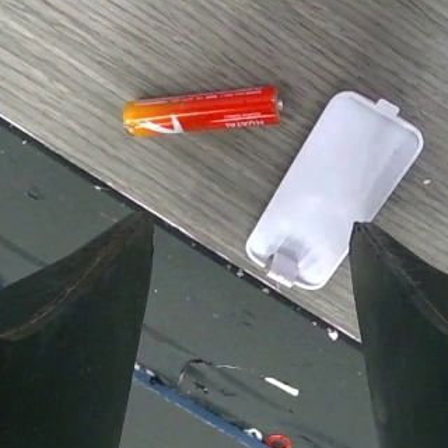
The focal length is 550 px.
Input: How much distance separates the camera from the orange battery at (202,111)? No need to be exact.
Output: 14 cm
